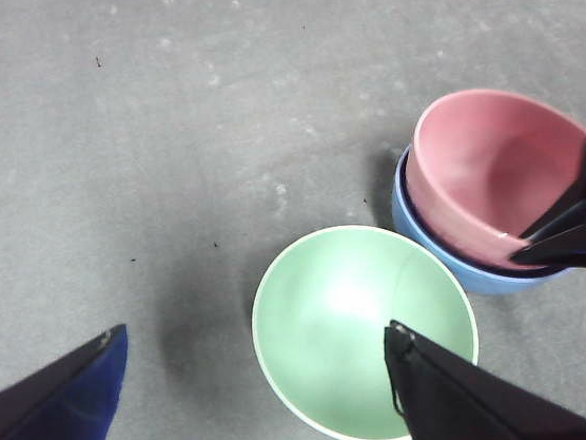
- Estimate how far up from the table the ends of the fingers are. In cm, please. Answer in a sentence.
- The fingertips are 25.5 cm off the table.
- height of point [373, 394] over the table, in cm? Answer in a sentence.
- Point [373, 394] is 2.5 cm above the table.
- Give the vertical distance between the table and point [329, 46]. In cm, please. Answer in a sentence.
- Relative to the table, the height of point [329, 46] is 0.0 cm.
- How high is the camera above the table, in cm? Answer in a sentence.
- The camera is 38.5 cm above the table.
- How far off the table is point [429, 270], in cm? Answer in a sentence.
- Relative to the table, the height of point [429, 270] is 7.0 cm.
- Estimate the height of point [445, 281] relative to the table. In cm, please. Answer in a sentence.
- Point [445, 281] is 7.3 cm above the table.
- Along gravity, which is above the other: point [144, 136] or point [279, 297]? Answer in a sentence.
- The one that's higher is point [279, 297].
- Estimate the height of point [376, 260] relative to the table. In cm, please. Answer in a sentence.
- Relative to the table, the height of point [376, 260] is 5.2 cm.
